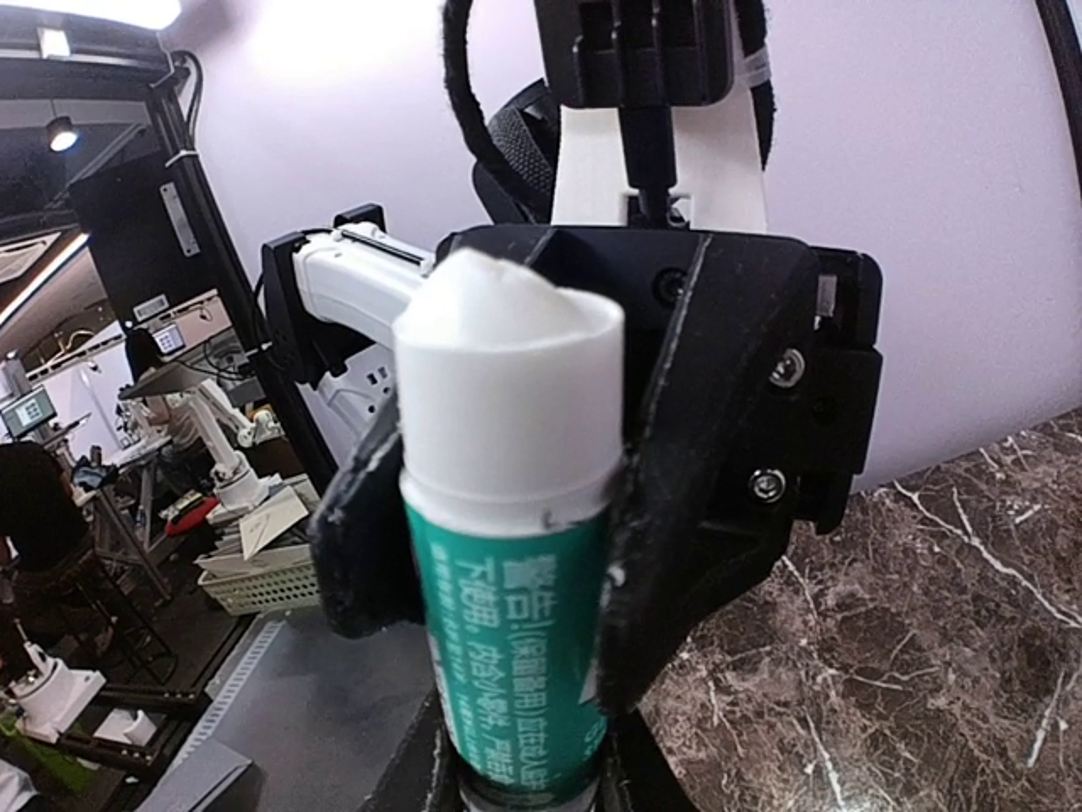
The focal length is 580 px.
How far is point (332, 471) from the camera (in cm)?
68.7
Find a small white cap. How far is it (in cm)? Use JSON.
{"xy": [509, 359], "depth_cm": 4.4}
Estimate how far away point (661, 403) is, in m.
0.061
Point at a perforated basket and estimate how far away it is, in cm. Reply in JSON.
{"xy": [288, 587], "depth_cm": 74.9}
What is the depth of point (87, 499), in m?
2.485
